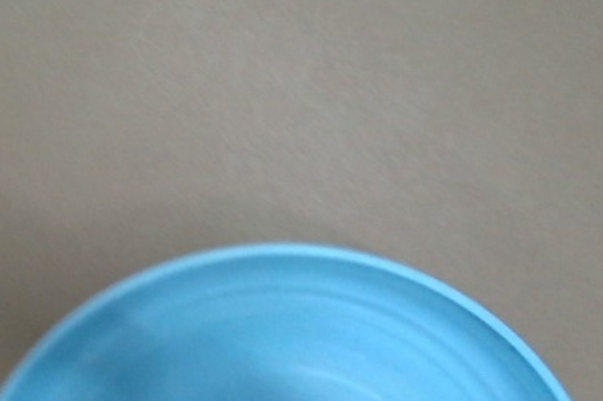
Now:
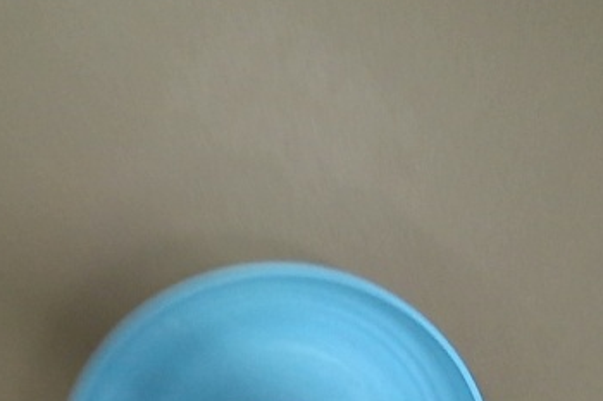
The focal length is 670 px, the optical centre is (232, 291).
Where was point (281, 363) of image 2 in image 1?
[293, 396]
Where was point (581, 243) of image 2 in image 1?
out of view
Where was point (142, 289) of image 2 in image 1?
[94, 279]
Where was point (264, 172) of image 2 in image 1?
[279, 114]
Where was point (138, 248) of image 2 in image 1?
[92, 218]
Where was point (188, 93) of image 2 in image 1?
out of view
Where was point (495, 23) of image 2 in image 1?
out of view
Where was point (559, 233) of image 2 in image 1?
out of view
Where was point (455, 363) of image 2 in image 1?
out of view
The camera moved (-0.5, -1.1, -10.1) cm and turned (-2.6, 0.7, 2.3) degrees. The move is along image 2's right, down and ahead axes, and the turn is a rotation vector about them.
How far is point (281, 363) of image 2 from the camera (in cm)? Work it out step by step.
Match in image 1: (293, 396)
Lens distortion: small
Corrected for the turn = (293, 396) rotated by (2.6, -0.7, -2.3) degrees = (288, 363)
Disparity in x = 288 - 281 = 7 px, too small to triangulate
Depth ~ 31.8 cm
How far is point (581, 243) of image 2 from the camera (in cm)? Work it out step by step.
Match in image 1: out of view, so can't triangulate
Depth ~ 31.5 cm
